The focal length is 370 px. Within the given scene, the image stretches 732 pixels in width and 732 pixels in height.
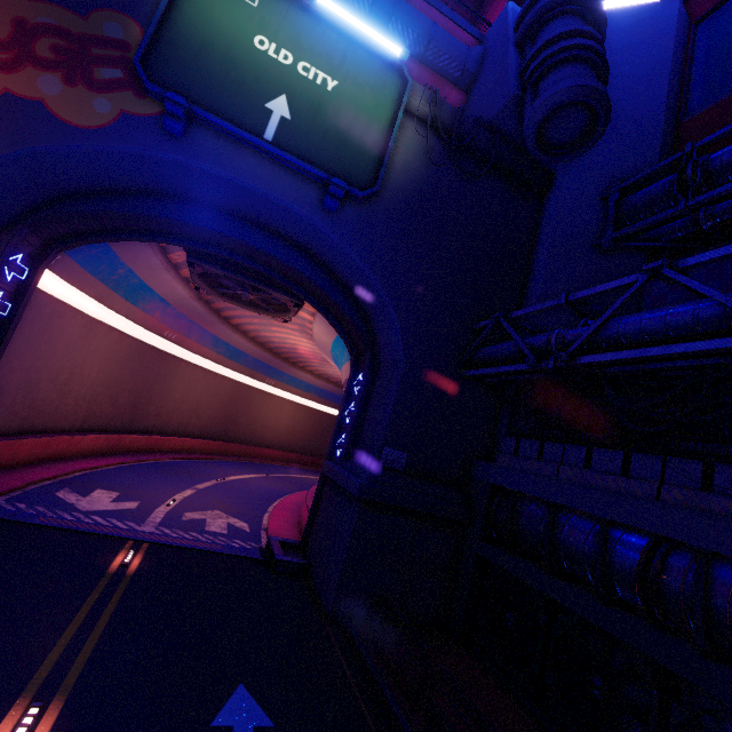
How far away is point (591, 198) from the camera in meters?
15.0

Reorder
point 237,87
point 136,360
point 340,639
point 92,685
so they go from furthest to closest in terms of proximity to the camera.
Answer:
point 136,360
point 237,87
point 340,639
point 92,685

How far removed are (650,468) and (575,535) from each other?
8.69 feet

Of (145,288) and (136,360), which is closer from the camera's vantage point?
(145,288)

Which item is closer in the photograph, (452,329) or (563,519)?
(563,519)

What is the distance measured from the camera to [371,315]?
14.9m

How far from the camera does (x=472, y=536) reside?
12398 mm

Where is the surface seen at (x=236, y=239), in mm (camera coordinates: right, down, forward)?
(-4966, -4834, 14000)

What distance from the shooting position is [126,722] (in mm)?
5992

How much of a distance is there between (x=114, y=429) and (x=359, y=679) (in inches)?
917

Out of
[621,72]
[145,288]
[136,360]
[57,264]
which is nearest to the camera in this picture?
[57,264]

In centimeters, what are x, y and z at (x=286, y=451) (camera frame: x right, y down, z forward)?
(-1022, 1096, 4706)

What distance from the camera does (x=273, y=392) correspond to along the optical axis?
146 feet

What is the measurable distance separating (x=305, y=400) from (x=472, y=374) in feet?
125

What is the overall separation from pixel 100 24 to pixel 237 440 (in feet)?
115

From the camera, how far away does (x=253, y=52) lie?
11.5 m

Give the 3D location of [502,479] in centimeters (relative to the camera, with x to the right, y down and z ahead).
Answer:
(448, 373, 1201)

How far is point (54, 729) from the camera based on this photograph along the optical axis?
18.2 feet

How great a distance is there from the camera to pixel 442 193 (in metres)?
14.4

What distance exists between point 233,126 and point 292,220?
314cm

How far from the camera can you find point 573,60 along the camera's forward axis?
40.5 feet

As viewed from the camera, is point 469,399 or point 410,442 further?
point 469,399

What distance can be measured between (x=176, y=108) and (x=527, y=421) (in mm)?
15002
